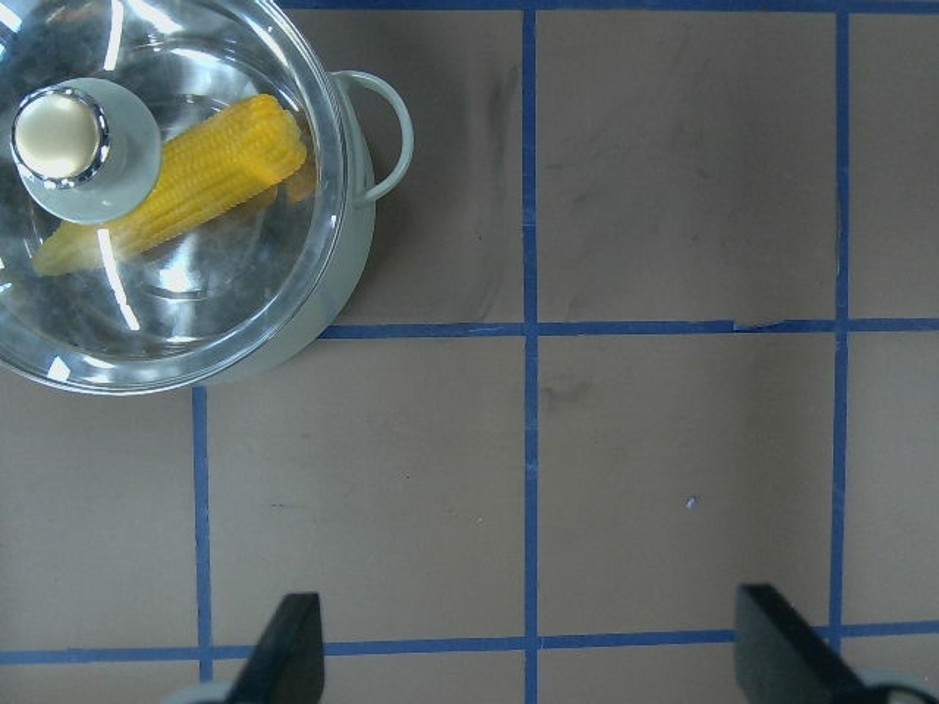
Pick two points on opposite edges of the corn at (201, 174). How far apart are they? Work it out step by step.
Physical size: about 16.8 cm
Endpoints: (36, 268), (294, 122)
Size in the image = sqrt((294 - 36)^2 + (268 - 122)^2) = 296 px
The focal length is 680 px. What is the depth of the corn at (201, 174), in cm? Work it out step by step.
Distance = focal length * physical size / size in the image = 680 * 16.8 / 296 = 38.6 cm
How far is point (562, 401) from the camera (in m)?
0.51
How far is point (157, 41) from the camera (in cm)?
40.3
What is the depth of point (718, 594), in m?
0.52
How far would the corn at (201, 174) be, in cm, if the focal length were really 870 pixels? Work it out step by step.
Distance = focal length * physical size / size in the image = 870 * 16.8 / 296 = 49.4 cm
